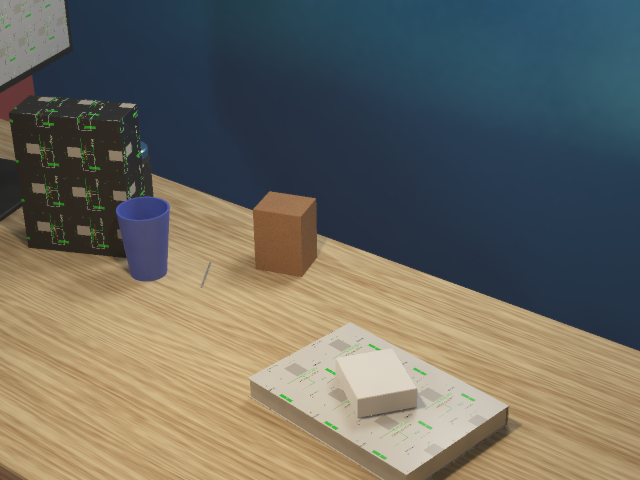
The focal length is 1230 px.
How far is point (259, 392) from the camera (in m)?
1.42
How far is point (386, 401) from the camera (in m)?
1.35
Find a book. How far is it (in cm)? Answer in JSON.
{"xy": [383, 436], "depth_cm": 132.3}
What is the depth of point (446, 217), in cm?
205.0
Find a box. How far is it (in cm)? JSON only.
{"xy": [376, 382], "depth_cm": 136.7}
